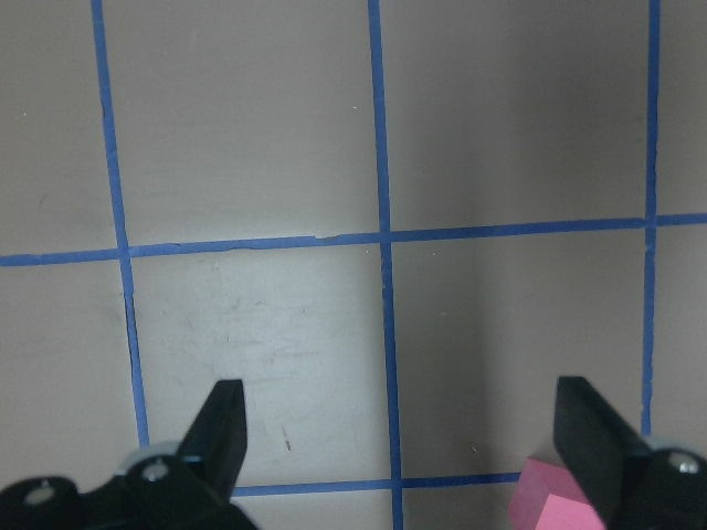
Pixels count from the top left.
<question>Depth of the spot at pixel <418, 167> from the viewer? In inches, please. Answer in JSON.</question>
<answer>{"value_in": 18.0}</answer>
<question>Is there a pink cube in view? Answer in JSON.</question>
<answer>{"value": true}</answer>
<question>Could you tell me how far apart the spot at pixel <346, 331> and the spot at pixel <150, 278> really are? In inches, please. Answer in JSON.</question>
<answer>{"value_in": 7.3}</answer>
